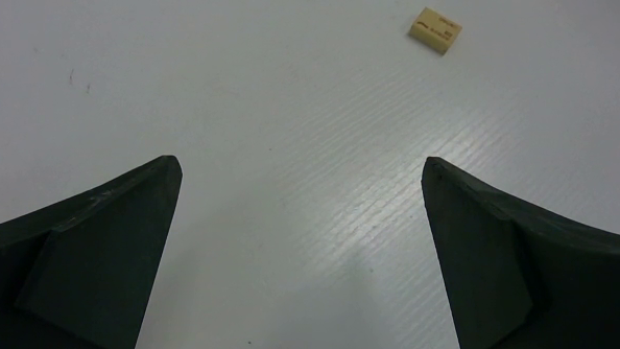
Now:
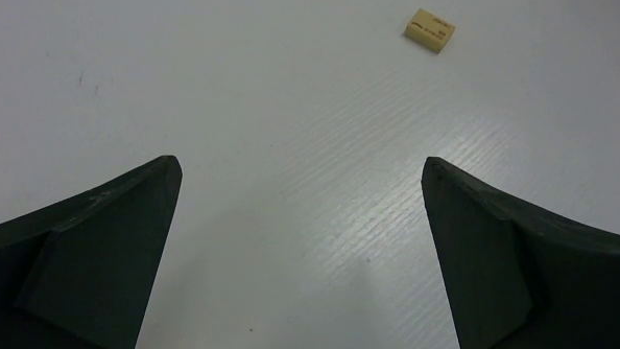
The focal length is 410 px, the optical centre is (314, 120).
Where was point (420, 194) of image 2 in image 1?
[421, 198]
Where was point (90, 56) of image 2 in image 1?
[81, 53]
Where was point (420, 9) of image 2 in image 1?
[425, 8]
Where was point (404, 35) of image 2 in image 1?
[409, 34]
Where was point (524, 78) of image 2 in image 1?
[531, 82]
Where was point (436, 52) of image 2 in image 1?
[442, 53]
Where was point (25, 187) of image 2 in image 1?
[13, 191]
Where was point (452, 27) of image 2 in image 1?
[458, 27]
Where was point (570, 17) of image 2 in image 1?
[579, 18]
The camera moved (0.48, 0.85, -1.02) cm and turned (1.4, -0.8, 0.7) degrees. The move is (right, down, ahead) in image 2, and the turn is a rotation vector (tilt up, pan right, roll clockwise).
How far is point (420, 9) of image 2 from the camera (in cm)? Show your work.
Same point in image 1: (425, 8)
Lens distortion: small
Without the rotation = (425, 8) rotated by (-1.4, 0.8, -0.7) degrees = (429, 17)
Parallax in x = 429 - 420 = 9 px, too small to triangulate
Estimated depth ≈ 31.7 cm
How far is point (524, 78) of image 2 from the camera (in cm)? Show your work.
Same point in image 1: (531, 82)
Lens distortion: small
Without the rotation = (531, 82) rotated by (-1.4, 0.8, -0.7) degrees = (538, 89)
Parallax in x = 538 - 524 = 14 px
Pixels from centre = 538 - 314 = 224 px
Depth = (focal length * move right - pixels from centre * move ahead) / parallax = (410 * 0.48 - 224 * (-1.02)) / 14 = (196.8 - (-228.48)) / 14 = 425.28 / 14 = 30.4 cm
